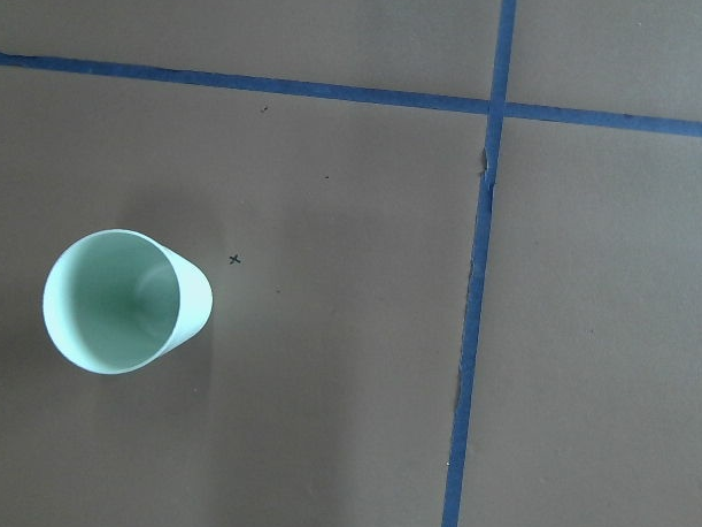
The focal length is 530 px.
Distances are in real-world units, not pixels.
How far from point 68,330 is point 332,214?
17.3 centimetres

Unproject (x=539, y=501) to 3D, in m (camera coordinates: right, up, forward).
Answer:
(0.123, -0.155, 0.345)

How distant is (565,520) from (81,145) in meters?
0.414

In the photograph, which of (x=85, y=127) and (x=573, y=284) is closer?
(x=573, y=284)

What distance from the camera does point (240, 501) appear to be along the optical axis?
0.355 metres

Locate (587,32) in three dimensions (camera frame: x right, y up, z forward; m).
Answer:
(0.161, 0.157, 0.359)

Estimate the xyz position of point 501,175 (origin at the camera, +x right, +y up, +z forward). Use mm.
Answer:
(102, 59, 358)

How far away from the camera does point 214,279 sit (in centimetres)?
36.5

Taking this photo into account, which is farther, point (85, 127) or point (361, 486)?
point (85, 127)

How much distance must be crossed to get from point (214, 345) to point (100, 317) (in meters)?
0.073

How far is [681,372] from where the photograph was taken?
1.129 feet

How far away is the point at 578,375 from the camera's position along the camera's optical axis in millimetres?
348

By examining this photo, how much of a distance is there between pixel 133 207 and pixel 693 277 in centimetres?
38.0

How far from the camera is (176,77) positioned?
0.374 m

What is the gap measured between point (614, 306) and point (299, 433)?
0.738 ft

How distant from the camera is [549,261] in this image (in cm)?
35.3

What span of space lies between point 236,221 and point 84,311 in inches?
4.31

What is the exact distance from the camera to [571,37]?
360mm

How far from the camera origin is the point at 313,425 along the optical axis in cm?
35.5

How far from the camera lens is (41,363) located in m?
0.368

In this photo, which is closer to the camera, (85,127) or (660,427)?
(660,427)
